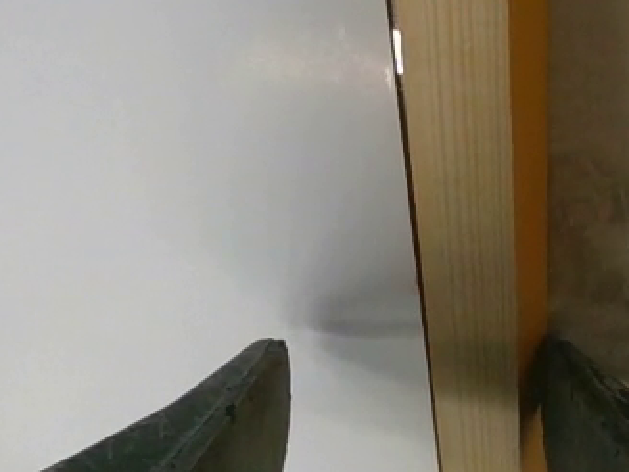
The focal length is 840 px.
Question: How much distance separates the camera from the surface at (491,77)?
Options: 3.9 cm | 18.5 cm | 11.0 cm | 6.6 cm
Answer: 11.0 cm

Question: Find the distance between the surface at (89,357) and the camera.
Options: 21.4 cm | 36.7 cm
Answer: 21.4 cm

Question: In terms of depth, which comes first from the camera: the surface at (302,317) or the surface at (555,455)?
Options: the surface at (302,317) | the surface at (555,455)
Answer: the surface at (555,455)

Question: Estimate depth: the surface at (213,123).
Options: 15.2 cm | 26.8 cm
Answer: 15.2 cm

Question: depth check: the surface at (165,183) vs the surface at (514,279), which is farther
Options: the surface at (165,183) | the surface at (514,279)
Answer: the surface at (165,183)

